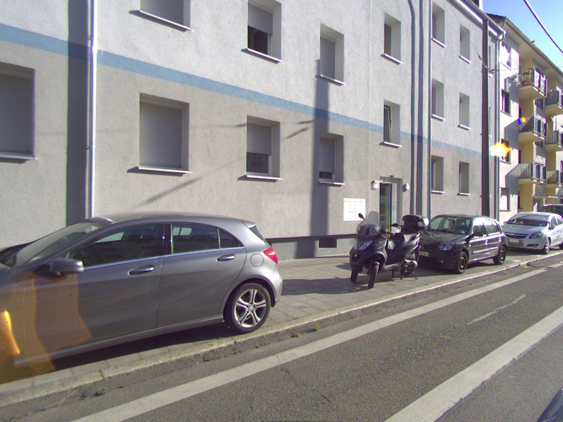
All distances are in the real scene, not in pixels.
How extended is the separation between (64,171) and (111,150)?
873 millimetres

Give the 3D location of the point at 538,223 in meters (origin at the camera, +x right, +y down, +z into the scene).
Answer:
(9.68, 0.47, 12.71)

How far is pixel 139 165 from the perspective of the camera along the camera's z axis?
7.59m

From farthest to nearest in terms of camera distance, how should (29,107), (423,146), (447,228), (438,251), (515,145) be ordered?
1. (515,145)
2. (423,146)
3. (447,228)
4. (438,251)
5. (29,107)

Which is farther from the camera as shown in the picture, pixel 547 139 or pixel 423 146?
pixel 547 139

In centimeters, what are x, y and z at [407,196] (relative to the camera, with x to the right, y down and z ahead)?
(483, -54, 1314)

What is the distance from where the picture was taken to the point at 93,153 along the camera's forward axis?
6.56 metres

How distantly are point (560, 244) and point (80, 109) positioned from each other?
59.3ft

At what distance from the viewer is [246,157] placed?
9.50m

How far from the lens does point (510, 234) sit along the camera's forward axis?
41.7ft

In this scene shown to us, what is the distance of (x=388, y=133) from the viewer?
44.0 ft

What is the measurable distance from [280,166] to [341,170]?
2.50m

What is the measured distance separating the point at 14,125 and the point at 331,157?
7838mm

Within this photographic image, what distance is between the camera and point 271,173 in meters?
9.70

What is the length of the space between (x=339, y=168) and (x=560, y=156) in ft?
82.6

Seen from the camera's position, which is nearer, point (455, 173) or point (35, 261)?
point (35, 261)

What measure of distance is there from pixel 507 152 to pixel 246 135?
60.9 feet

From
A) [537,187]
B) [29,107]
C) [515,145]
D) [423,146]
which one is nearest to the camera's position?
[29,107]

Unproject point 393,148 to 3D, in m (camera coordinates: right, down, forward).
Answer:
(4.11, -2.18, 12.56)

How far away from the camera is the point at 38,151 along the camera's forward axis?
6199 mm

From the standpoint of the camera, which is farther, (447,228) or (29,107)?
(447,228)

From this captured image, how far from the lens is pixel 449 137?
15.0 m

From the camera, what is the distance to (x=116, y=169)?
22.8ft
